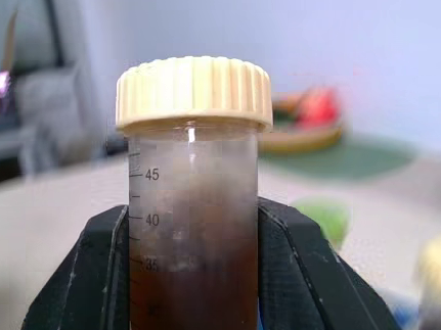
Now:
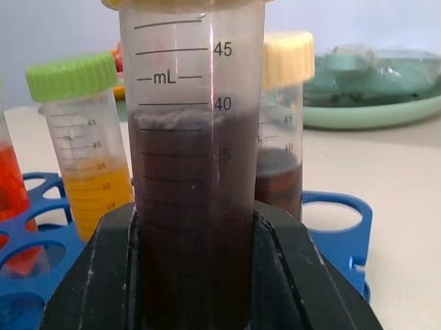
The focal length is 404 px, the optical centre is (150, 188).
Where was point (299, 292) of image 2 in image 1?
on the gripper
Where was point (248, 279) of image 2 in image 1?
on the gripper
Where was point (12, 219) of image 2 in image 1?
hidden
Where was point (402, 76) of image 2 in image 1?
out of view
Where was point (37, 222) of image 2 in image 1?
hidden
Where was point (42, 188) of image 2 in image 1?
hidden
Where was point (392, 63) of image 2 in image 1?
out of view
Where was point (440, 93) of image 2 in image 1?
out of view
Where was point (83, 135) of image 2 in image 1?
hidden
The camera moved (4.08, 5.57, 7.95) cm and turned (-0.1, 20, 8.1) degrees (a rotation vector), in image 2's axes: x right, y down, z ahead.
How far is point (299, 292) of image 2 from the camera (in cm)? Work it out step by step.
Match in image 1: it moves with the camera, so can't triangulate
Depth by eye: about 6.2 cm
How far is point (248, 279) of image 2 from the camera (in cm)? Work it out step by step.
Match in image 1: it moves with the camera, so can't triangulate
Depth by eye: about 8.4 cm
